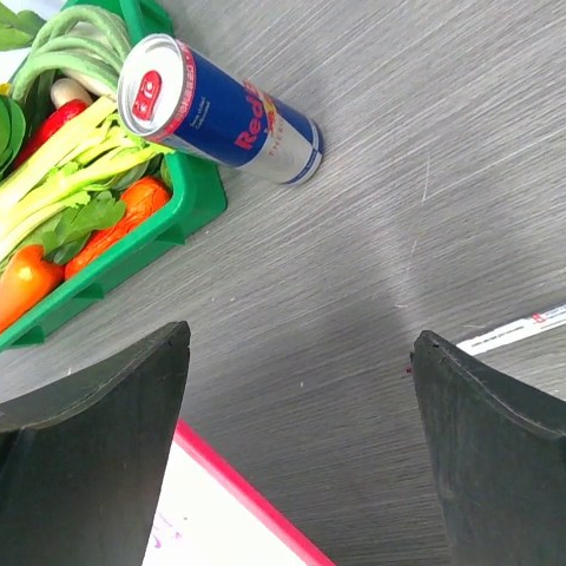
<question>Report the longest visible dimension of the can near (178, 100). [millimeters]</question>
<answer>136 mm or so.</answer>
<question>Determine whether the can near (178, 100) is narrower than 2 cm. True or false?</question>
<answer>false</answer>
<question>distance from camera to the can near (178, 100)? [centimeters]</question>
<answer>Estimated at 22.1 cm.</answer>
